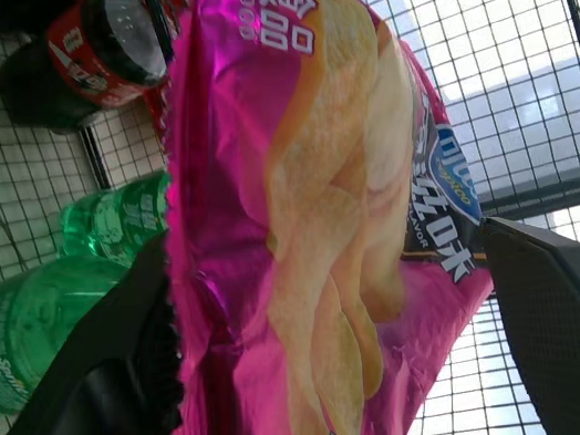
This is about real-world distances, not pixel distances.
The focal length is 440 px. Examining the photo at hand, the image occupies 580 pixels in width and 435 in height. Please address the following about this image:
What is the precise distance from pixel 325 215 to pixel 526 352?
0.151 ft

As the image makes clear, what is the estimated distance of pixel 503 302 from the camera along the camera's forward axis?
0.297 ft

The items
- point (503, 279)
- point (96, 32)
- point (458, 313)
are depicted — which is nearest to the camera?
point (503, 279)

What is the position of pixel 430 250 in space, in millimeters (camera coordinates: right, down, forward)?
(44, 10, 136)

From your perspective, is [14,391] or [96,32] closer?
[14,391]

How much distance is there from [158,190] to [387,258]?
0.168 m

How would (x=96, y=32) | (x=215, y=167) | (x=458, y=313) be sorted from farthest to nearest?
1. (x=96, y=32)
2. (x=458, y=313)
3. (x=215, y=167)

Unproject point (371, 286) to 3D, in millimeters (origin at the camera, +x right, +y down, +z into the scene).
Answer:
(21, 18, 112)

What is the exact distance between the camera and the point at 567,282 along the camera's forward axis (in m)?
0.068

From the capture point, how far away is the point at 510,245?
0.278 feet

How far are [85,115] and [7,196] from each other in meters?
0.071

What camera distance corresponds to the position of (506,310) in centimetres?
9.0

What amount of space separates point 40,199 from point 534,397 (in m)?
0.310

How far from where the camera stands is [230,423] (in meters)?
0.064

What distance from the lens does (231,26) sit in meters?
0.064

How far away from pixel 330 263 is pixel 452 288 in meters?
0.063

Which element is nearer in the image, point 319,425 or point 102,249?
point 319,425

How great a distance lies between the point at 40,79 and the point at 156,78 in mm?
65

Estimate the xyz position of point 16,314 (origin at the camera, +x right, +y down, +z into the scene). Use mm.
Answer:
(-98, 35, 161)

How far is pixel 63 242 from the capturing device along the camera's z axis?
28.2cm

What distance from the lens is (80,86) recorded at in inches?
9.88

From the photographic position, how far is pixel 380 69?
9.8cm

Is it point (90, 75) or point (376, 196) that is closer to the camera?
point (376, 196)
